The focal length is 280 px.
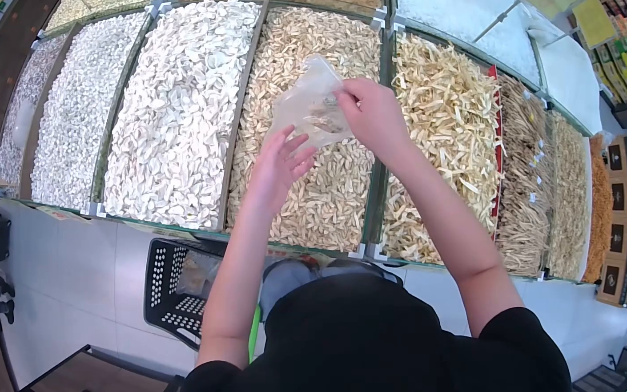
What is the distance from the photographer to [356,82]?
1.159 feet

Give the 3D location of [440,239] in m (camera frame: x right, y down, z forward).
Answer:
(0.185, 0.057, 0.365)

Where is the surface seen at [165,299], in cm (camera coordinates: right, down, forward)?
(-65.9, 44.6, 103.3)

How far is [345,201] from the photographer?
2.241 feet

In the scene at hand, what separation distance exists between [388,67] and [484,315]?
0.764m

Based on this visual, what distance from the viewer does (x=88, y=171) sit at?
0.613 meters

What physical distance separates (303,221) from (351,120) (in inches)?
13.52

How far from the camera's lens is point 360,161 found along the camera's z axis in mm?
697

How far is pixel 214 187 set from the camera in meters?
0.629

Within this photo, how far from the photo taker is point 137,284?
133.3 centimetres

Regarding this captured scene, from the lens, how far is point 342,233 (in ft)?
2.274

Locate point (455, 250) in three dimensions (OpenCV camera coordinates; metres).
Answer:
(0.207, 0.072, 0.354)

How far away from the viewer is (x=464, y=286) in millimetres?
364

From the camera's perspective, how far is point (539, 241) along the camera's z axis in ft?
2.459

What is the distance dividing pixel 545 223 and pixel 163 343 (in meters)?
1.945

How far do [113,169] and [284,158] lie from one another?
1.643ft
